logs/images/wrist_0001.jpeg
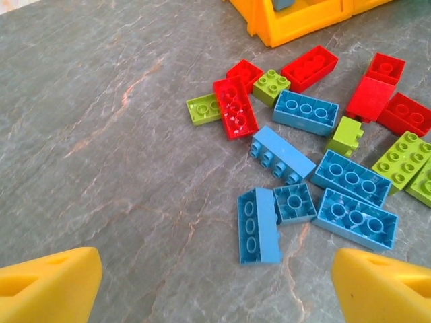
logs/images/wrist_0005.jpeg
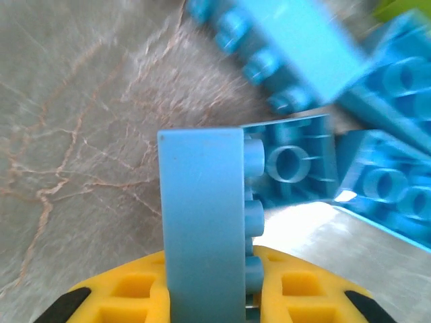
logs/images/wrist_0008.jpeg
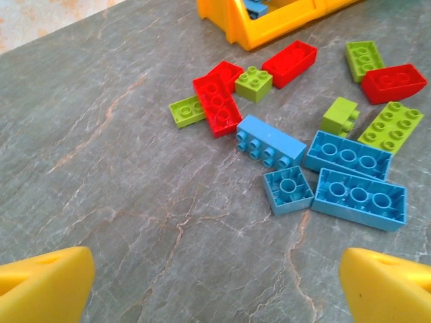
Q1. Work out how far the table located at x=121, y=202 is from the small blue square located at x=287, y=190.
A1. 156 millimeters

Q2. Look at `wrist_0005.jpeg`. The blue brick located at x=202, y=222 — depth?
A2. 63 millimeters

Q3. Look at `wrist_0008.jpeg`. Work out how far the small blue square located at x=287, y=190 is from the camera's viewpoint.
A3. 226 millimeters

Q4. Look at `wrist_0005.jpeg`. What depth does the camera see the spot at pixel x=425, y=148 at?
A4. 99 millimeters

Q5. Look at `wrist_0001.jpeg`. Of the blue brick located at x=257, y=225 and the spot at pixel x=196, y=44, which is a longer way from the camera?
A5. the spot at pixel x=196, y=44

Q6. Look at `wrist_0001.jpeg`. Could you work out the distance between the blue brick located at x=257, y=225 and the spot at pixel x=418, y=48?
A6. 331 millimeters

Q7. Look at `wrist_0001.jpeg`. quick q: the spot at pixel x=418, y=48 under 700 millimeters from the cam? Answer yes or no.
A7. yes

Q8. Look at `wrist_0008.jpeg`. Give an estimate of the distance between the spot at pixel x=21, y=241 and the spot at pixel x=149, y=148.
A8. 148 millimeters

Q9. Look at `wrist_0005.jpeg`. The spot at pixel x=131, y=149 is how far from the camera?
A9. 111 millimeters

